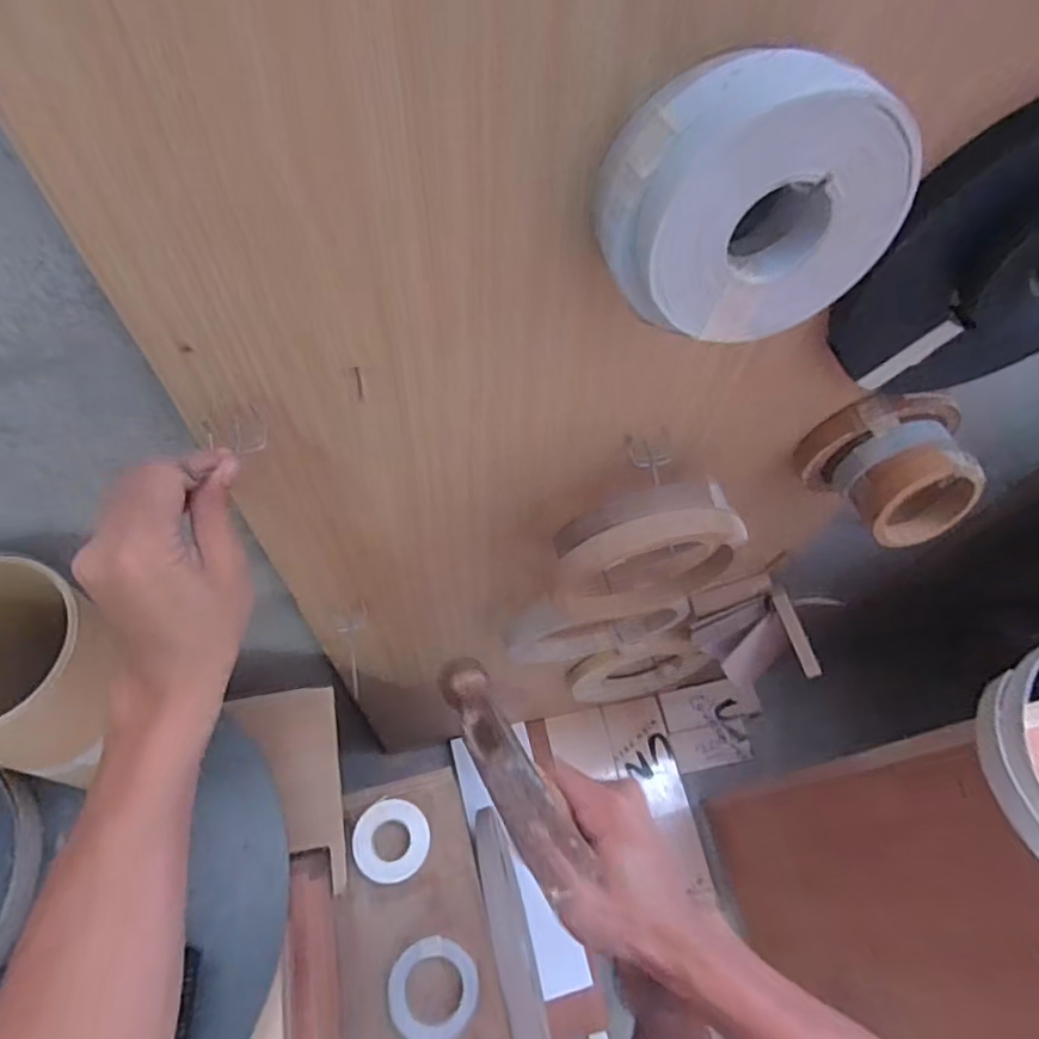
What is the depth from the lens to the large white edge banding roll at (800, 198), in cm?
31.1
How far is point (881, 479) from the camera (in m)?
0.531
